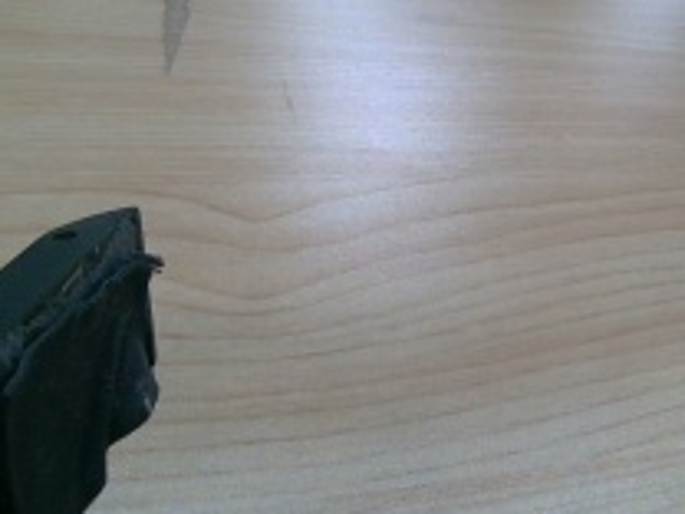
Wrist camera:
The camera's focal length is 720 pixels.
Relative to the camera, the point at 554,245 sits at a depth of seven inches.
By my estimate, the point at 650,364 is six inches from the camera.
Relative to the camera, the point at 538,482 sits at a depth of five inches.
Of the point at 251,146 and the point at 647,41, nearest the camera position is the point at 251,146.
The depth of the point at 367,34 is ten inches.
The distance separating the point at 538,482 and the point at 554,245 is roughly three inches.
Measured from the camera, the point at 265,54 is nine inches away.
